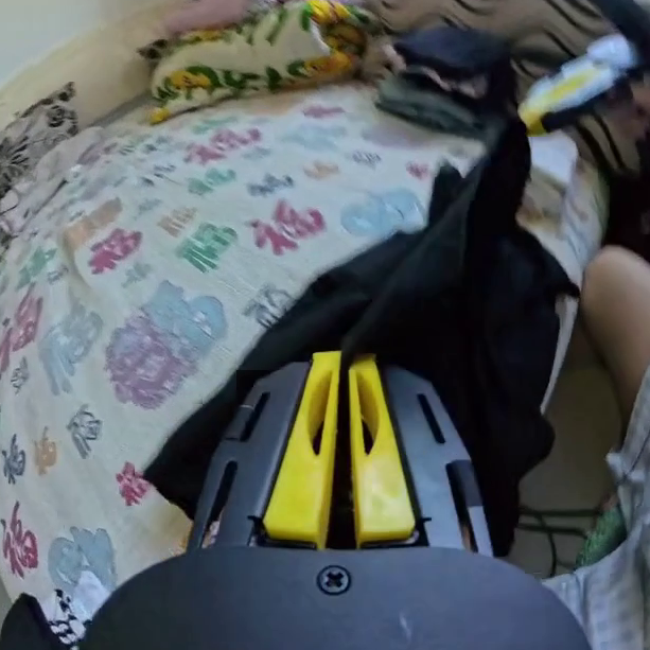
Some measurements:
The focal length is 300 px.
* **the surface at x=565, y=343 range from camera:** 357 mm
* **the surface at x=193, y=361 distance from lens:** 387 mm
* **the surface at x=221, y=580 vs the surface at x=126, y=573 farther:** the surface at x=126, y=573
